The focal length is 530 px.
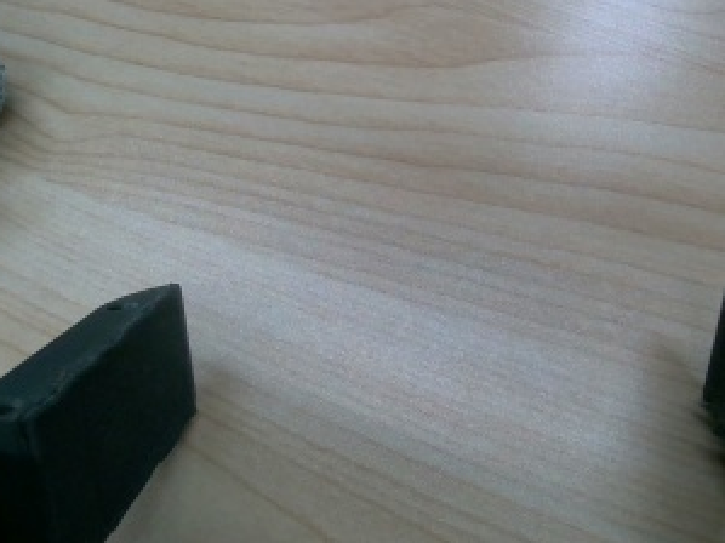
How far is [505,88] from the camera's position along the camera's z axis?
127 mm

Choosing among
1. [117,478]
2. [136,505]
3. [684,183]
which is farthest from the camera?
[684,183]

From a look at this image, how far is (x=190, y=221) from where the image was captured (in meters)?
0.116

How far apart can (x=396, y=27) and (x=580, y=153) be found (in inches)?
2.38

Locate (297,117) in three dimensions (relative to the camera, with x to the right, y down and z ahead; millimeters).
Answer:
(-15, -37, 128)

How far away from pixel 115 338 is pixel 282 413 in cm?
3.6

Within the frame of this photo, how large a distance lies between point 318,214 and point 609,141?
0.226 feet

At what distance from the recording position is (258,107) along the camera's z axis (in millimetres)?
130

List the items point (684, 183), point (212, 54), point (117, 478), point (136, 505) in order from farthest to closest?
point (212, 54), point (684, 183), point (136, 505), point (117, 478)

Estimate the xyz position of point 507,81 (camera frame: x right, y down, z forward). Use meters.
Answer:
(0.036, -0.047, 0.128)

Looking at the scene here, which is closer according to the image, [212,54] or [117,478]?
[117,478]

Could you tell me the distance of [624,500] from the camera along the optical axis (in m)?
0.084

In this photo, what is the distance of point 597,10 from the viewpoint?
13.8 cm

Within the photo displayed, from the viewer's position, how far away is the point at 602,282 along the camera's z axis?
4.02 inches

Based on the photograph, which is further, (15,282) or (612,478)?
(15,282)

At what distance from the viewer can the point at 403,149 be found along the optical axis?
0.397 ft

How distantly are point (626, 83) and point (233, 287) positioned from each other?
10.5 centimetres

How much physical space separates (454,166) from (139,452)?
8.3cm

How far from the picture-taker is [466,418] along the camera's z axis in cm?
9.2

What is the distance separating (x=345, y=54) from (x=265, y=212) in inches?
2.01

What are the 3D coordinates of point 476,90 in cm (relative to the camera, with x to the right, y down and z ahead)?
(2.8, -4.4, 12.7)

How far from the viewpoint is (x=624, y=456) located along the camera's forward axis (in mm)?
87
